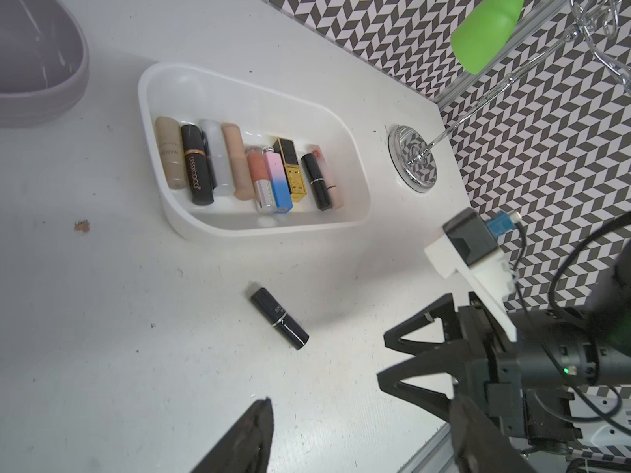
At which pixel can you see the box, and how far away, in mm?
(234, 103), 336 mm

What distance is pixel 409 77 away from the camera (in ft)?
2.347

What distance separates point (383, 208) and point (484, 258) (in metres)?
0.328

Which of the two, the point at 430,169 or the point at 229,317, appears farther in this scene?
the point at 430,169

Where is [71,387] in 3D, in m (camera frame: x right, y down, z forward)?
(-0.181, 0.107, 0.218)

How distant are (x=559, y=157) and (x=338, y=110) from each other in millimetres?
566

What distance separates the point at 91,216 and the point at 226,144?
0.490 feet

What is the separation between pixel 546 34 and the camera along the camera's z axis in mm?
622

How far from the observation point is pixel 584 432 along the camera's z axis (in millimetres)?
308

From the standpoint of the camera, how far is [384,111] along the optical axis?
62.1cm

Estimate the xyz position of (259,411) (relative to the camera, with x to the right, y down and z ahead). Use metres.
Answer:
(-0.017, 0.052, 0.084)

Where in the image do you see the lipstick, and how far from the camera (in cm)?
(279, 317), 29.8 cm

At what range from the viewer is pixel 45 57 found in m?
0.275

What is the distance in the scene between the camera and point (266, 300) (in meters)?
0.300

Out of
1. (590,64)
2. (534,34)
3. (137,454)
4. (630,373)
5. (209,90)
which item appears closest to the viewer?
(630,373)

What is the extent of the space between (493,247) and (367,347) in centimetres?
24.8

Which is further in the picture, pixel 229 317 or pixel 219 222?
pixel 219 222

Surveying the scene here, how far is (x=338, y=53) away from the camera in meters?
0.593

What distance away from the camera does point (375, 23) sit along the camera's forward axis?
0.584 metres
